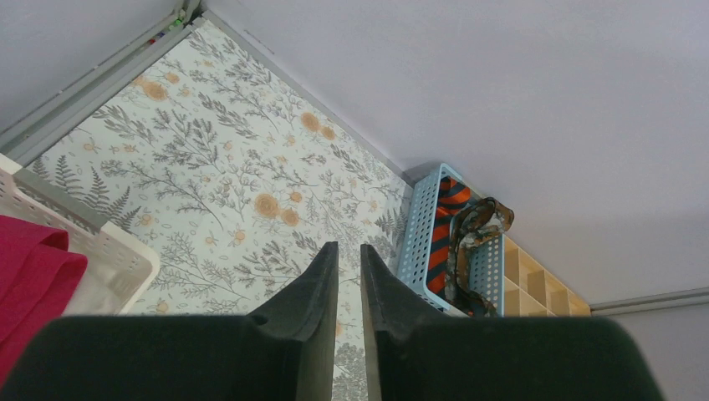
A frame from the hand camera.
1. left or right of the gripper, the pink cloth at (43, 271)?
left
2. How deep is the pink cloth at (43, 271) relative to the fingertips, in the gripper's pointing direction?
0.07 m
